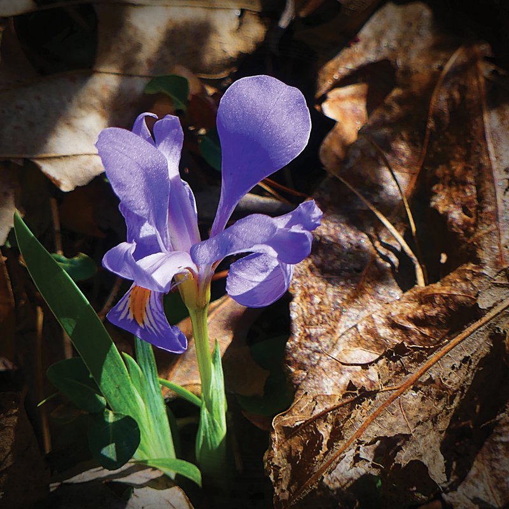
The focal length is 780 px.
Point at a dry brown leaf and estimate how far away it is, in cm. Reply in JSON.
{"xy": [175, 39], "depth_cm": 21.0}
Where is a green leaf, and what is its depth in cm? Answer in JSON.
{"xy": [79, 323], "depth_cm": 15.4}
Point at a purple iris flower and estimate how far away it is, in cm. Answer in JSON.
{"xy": [173, 211], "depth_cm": 14.8}
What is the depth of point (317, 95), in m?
0.217
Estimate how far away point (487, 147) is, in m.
0.197
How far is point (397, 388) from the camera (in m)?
0.165
